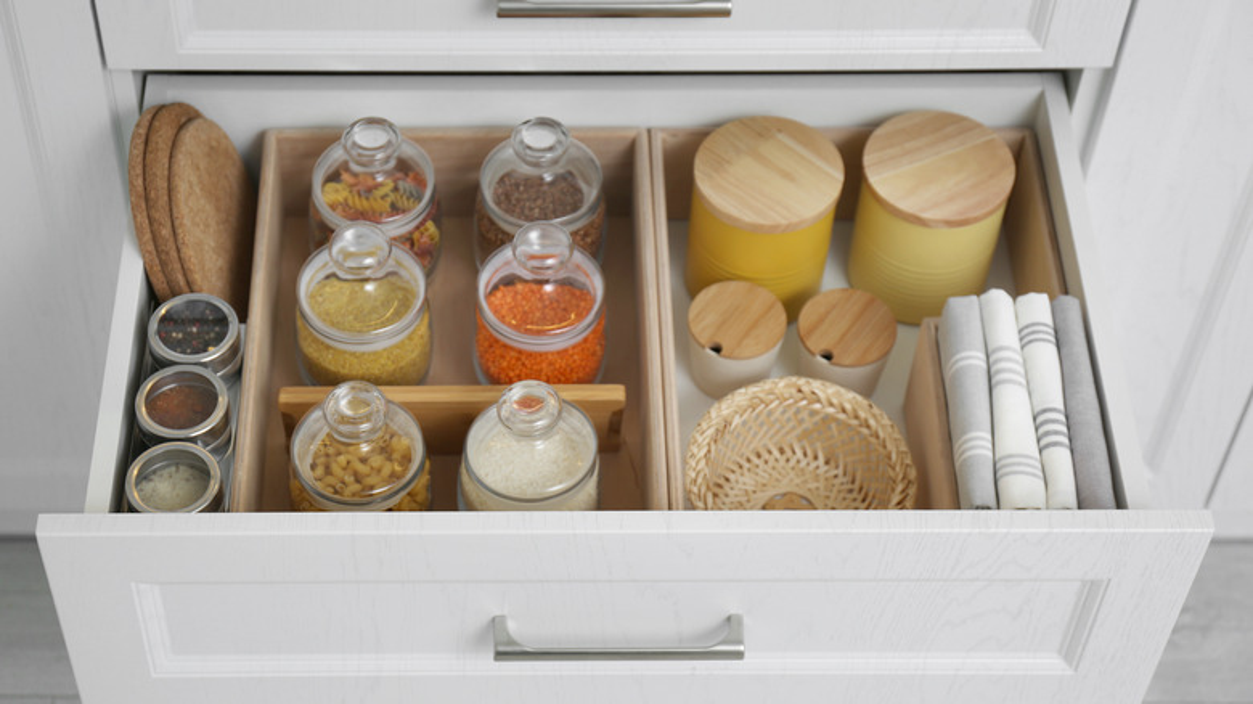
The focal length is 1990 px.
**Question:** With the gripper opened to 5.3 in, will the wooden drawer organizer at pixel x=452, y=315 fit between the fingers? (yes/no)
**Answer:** No.

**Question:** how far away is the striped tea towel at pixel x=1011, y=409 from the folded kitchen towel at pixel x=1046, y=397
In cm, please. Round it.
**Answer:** 3 cm.

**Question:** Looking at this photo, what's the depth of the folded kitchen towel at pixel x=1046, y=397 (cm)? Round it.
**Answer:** 136 cm.

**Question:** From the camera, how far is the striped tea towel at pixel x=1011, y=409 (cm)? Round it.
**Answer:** 136 cm.

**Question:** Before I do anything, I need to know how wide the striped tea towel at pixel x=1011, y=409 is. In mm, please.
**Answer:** 25 mm.

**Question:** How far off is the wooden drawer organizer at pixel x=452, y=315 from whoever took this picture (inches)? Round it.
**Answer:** 60 in.

